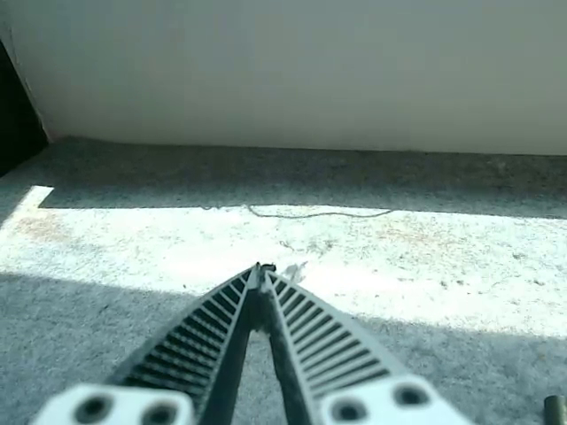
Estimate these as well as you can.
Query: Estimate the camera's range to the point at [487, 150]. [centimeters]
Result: ~47.0 cm
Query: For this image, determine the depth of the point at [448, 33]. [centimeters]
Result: ~40.4 cm
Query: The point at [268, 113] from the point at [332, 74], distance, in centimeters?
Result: ~9.3 cm
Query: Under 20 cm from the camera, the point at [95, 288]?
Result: No
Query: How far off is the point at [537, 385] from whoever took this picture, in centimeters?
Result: ~25.1 cm
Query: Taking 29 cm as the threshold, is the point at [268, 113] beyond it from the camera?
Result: Yes
